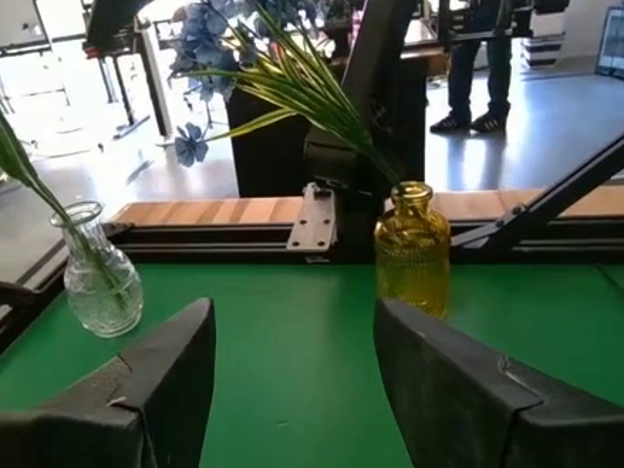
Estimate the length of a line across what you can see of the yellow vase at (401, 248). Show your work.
Real size ≈ 5.9 cm
Endpoints: (375, 248), (448, 250)
Size in the image = √((448 - 375)² + (250 - 248)²) = 73 px
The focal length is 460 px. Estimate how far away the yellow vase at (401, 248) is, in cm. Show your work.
Depth = focal length · real size / size in the image = 460 · 5.9 / 73 = 37.2 cm
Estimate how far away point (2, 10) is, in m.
4.390
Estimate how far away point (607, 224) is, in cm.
48.9
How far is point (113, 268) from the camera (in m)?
0.459
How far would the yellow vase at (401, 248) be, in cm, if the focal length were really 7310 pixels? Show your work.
Depth = focal length · real size / size in the image = 7310 · 5.9 / 73 = 590.8 cm
